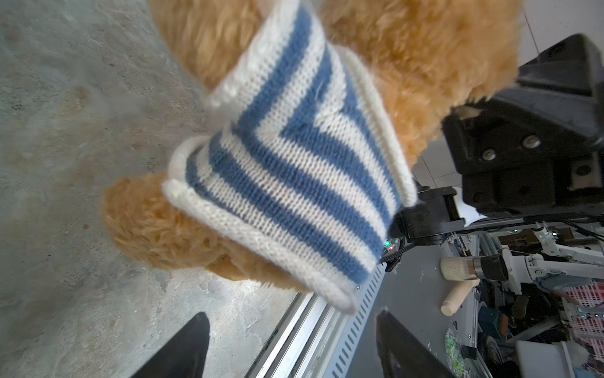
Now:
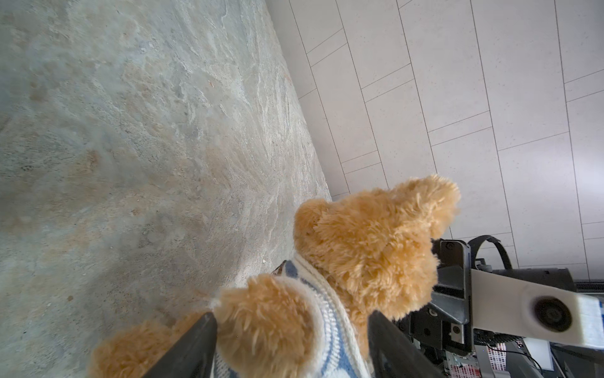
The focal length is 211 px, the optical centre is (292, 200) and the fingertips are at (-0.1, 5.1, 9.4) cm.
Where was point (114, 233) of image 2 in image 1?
[118, 167]
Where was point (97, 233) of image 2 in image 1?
[100, 167]
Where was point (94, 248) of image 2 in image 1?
[100, 181]
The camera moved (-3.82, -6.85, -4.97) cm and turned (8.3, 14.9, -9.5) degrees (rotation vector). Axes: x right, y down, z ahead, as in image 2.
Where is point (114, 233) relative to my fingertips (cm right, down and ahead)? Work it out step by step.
Match in image 1: (118, 167)
Lens distortion: small
Corrected for the turn = (118, 167) rotated by (-8.3, -14.9, 9.5) degrees = (14, 151)
Parallax in x = 14 - 114 = -100 px
Pixels from centre = 14 - 292 = -278 px
Depth = (focal length × move right - pixels from centre × move ahead) / parallax = (211 × (-3.82) - (-278) × (-4.97)) / (-100) = (-806.02 - 1381.66) / (-100) = -2187.68 / (-100) = 21.9 cm
Right of the camera ≈ -18.4 cm
Down from the camera ≈ 3.2 cm
Offset = (right, down, depth) - fingertips = (-18.4, 3.2, 21.9) - (-0.1, 5.1, 9.4) = (-18.3, -1.9, 12.5) cm
Between the fingers? no
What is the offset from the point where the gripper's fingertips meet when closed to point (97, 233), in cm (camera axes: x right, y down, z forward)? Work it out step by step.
Match in image 1: (100, 167)
Lens distortion: small
Corrected for the turn = (100, 167) rotated by (-8.3, -14.9, 9.5) degrees = (-16, 145)
Parallax in x = -16 - 97 = -113 px
Pixels from centre = -16 - 292 = -308 px
Depth = (focal length × move right - pixels from centre × move ahead) / parallax = (211 × (-3.82) - (-308) × (-4.97)) / (-113) = (-806.02 - 1530.76) / (-113) = -2336.78 / (-113) = 20.7 cm
Right of the camera ≈ -19.1 cm
Down from the camera ≈ 2.9 cm
Offset = (right, down, depth) - fingertips = (-19.1, 2.9, 20.7) - (-0.1, 5.1, 9.4) = (-19.0, -2.2, 11.3) cm
Between the fingers? no
